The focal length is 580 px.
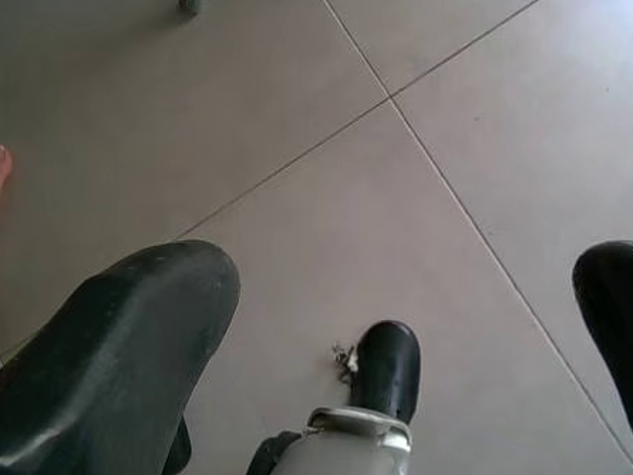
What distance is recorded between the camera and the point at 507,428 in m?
0.626

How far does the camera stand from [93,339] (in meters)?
0.066

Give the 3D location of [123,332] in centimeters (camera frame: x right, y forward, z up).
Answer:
(-2.2, 6.8, -1.1)

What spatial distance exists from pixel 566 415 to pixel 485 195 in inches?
9.96

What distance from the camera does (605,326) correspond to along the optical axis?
3.66 inches

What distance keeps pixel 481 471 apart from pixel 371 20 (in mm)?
521

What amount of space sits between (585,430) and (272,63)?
0.540m

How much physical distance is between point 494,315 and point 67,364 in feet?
2.014

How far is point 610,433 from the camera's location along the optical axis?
0.605 metres

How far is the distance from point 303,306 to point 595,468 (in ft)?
1.179

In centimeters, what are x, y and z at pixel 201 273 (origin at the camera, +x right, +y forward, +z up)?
(-1.7, 8.9, -0.5)

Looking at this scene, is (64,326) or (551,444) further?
(551,444)

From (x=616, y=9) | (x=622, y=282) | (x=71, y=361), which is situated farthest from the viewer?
(x=616, y=9)

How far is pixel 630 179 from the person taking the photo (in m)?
0.602

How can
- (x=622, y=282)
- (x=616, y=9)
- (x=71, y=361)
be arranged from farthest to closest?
(x=616, y=9), (x=622, y=282), (x=71, y=361)

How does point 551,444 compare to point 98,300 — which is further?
point 551,444

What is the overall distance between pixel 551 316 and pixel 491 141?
0.203 metres

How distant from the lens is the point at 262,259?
681 millimetres

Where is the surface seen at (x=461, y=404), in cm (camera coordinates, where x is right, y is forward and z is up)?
(16.1, 63.6, -18.4)

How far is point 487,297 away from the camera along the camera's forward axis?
0.632 m

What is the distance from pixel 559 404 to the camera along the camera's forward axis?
61.6cm

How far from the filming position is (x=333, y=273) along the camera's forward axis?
665 millimetres

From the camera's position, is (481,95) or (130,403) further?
(481,95)
